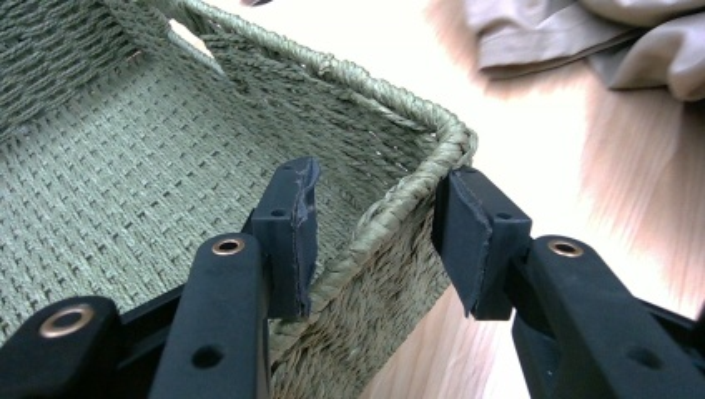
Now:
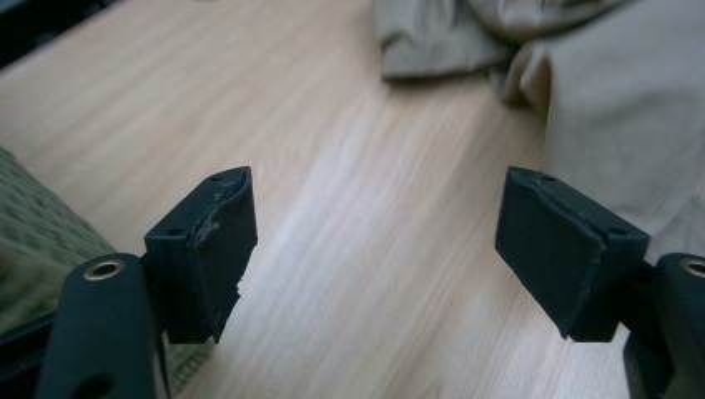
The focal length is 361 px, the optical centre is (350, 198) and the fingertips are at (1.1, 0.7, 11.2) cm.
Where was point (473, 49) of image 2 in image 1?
[575, 34]
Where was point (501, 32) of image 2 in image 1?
[612, 13]
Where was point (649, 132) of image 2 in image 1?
out of view
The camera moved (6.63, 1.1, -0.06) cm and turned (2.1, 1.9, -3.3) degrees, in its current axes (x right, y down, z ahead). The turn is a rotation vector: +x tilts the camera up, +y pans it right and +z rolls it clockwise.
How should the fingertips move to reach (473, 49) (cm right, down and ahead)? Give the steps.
Match in image 1: (575, 34)
Lens distortion: small
With the camera's turn undone = (575, 34) rotated by (-2.1, -1.9, 3.3) degrees = (564, 65)
Parallax in x = 564 - 473 = 91 px
Pixels from centre = 564 - 350 = 214 px
Depth = (focal length * move right - pixels from centre * move ahead) / parallax = (361 * 6.63 - 214 * (-0.06)) / 91 = (2393.43 - (-12.84)) / 91 = 2406.27 / 91 = 26.4 cm
Right of the camera = (x - centre x) * depth / focal length = (473 - 350) * 26.4 / 361 = 9.0 cm
Down from the camera = (y - centre y) * depth / focal length = (49 - 198) * 26.4 / 361 = -10.9 cm
From the fingertips = (right, down, depth) - fingertips = (9.0, -10.9, 26.4) - (1.1, 0.7, 11.2) = (7.9, -11.6, 15.2) cm
If I closed now, would that point be between the fingertips? no
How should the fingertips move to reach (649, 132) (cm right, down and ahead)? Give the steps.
Match in image 1: out of view, so can't triangulate
Estimated depth: about 17.6 cm
Right of the camera = (x - centre x) * depth / focal length = (649 - 350) * 17.6 / 361 = 14.6 cm
Down from the camera = (y - centre y) * depth / focal length = (132 - 198) * 17.6 / 361 = -3.2 cm
From the fingertips = (right, down, depth) - fingertips = (14.6, -3.2, 17.6) - (1.1, 0.7, 11.2) = (13.5, -3.9, 6.4) cm
If I closed now, would that point be between the fingertips? no
